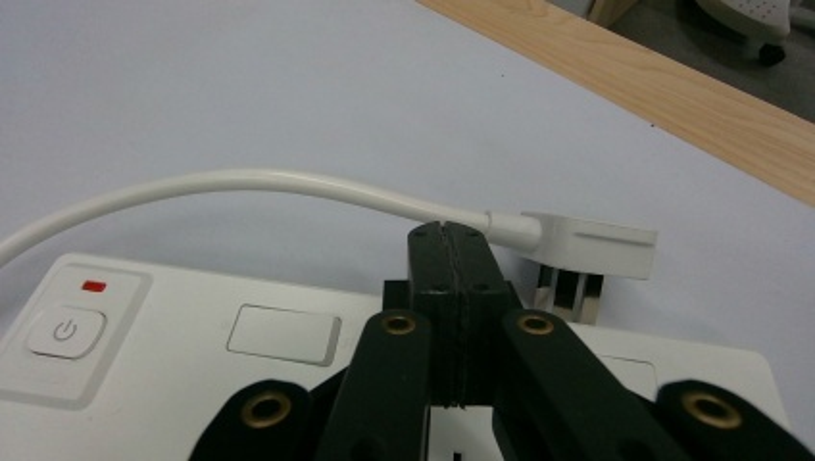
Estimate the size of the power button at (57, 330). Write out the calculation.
True size ≈ 1.8 cm
Endpoints: (33, 327), (96, 337)
Size in the image = sqrt((96 - 33)^2 + (337 - 327)^2) = 64 px
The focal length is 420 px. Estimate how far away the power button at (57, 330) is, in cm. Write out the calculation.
Distance from the camera = focal length * true size / size in the image = 420 * 1.8 / 64 = 11.8 cm
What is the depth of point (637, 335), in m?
0.12
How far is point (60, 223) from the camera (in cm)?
13.6
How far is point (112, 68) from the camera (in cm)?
21.5
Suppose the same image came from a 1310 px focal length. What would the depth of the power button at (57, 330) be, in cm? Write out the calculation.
Distance from the camera = focal length * true size / size in the image = 1310 * 1.8 / 64 = 36.8 cm
